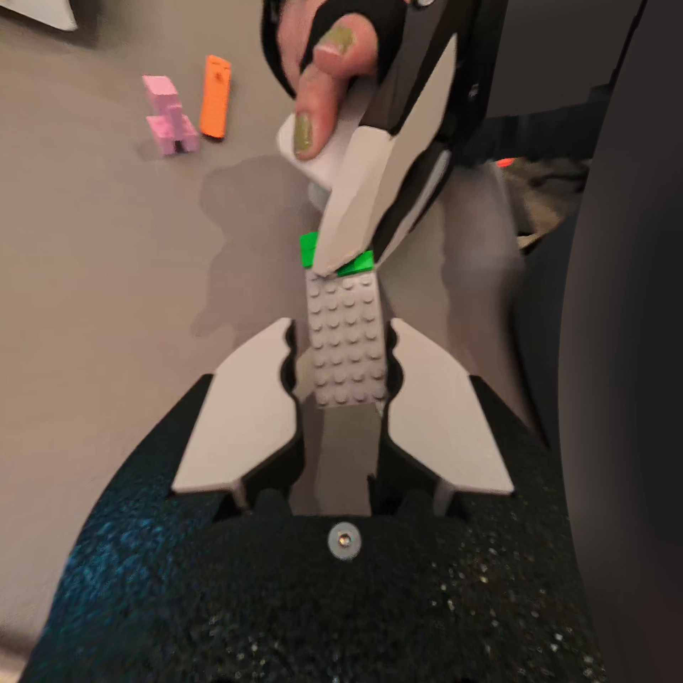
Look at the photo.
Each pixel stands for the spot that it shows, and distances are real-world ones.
The vector from the spot at x=317, y=272 to the spot at x=176, y=450 has a length of 8.3 centimeters.
Seen from the camera, the spot at x=249, y=563 lies at a depth of 4.7 centimeters.
The camera sees the spot at x=164, y=179 at a depth of 19.0 centimeters.
The distance of the spot at x=6, y=294 from the spot at x=130, y=32 is about 21.7 centimeters.
